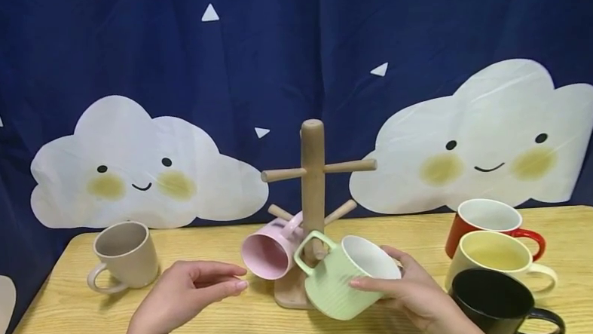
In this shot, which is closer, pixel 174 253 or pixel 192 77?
pixel 192 77

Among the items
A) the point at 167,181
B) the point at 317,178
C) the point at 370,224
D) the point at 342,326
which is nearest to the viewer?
the point at 317,178

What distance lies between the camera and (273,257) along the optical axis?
56.5cm

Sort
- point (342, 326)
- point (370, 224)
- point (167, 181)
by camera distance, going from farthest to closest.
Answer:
point (370, 224) > point (167, 181) > point (342, 326)

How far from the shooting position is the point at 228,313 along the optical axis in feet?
1.69

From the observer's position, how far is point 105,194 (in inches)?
25.46

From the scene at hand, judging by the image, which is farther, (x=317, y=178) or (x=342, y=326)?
(x=342, y=326)

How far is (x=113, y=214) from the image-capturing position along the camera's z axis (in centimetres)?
67.1

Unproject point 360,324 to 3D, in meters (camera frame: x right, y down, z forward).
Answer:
(0.090, 0.248, 0.509)

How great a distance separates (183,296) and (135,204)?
1.307 feet

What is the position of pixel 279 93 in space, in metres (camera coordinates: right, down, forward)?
(-0.028, -0.123, 0.570)

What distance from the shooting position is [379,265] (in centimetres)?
45.2

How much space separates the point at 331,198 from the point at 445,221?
0.21 metres

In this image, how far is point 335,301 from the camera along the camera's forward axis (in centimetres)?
44.8

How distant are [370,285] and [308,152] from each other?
0.18m

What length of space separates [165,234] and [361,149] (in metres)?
0.41

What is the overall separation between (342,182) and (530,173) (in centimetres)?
31.1

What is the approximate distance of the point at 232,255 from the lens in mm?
616

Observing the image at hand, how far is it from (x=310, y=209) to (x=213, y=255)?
0.26 meters

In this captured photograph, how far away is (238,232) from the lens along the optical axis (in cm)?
69.3

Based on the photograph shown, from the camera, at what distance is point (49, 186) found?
0.59 m

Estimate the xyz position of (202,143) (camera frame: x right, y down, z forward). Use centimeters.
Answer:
(-15.7, -4.5, 59.4)
